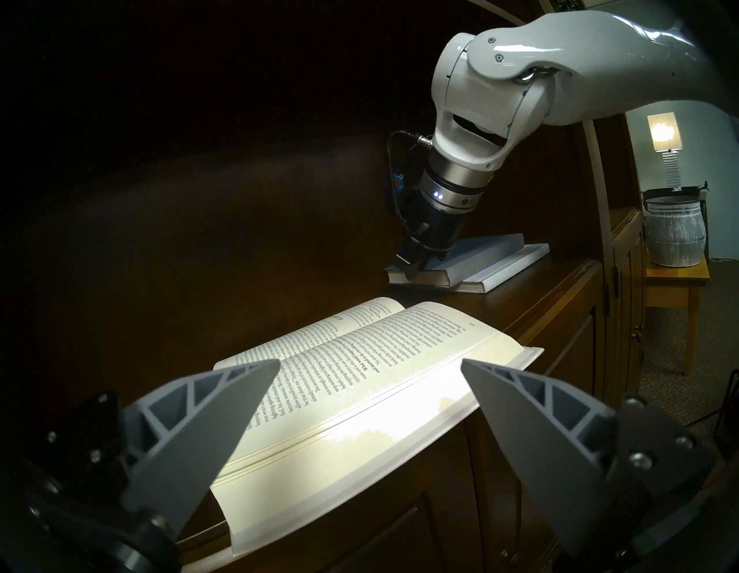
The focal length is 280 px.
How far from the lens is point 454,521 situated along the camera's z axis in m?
0.244

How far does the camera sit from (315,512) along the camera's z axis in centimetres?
12.9

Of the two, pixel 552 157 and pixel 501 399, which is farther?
pixel 552 157

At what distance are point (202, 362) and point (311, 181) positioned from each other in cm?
33.6

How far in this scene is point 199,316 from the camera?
1.262 feet

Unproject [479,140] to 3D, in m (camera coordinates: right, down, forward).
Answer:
(0.112, -0.149, 0.267)

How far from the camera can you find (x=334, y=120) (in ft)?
1.588

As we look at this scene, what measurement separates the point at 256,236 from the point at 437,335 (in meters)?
0.323

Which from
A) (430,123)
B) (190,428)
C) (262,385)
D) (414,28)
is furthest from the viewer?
(430,123)

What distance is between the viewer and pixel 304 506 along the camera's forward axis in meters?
0.131

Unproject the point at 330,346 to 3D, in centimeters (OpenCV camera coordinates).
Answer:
(-3.3, 5.2, 24.8)

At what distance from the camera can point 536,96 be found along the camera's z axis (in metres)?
0.204

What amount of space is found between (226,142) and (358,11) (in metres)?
0.256

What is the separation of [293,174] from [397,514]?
468 mm

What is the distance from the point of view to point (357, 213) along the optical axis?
1.709 ft

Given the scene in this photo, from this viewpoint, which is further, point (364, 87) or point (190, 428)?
point (364, 87)

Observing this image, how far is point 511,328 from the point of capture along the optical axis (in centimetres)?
30.4
